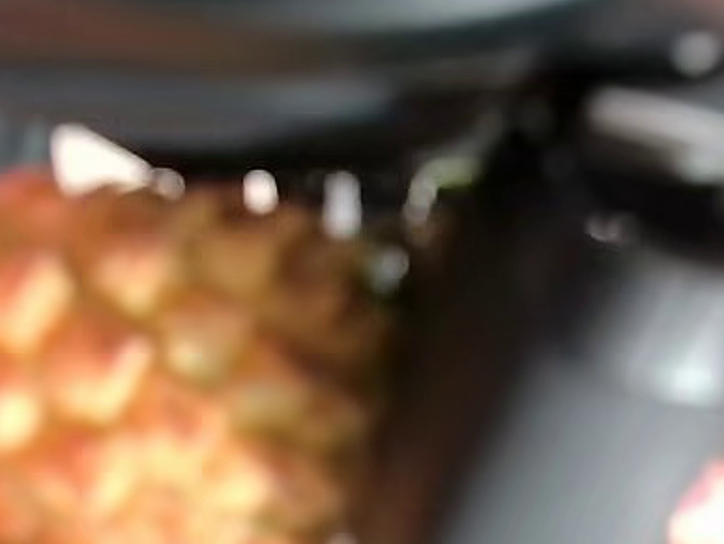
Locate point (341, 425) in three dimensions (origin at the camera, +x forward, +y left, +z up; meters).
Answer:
(0.088, 0.003, -0.024)

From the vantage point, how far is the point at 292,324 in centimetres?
9.0

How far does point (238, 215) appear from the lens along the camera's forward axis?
9.6 centimetres

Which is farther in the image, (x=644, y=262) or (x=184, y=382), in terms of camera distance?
(x=184, y=382)

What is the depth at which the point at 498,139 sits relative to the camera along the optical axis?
0.06 meters

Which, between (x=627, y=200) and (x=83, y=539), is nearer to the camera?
(x=627, y=200)

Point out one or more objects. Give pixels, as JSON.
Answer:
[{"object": "fruit", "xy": [42, 419]}]

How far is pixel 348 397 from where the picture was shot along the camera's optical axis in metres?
0.09

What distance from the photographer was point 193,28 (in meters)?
0.05

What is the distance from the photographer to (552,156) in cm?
5.3

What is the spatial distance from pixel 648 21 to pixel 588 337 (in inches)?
0.98

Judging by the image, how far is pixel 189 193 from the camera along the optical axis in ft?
0.32

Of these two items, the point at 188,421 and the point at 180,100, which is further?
the point at 188,421

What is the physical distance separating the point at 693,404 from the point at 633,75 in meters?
0.03

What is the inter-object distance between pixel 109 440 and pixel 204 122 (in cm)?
4.9

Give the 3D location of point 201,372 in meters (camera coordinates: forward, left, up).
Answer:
(0.085, 0.024, -0.016)

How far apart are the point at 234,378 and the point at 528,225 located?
5.2 cm

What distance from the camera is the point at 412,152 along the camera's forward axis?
71mm
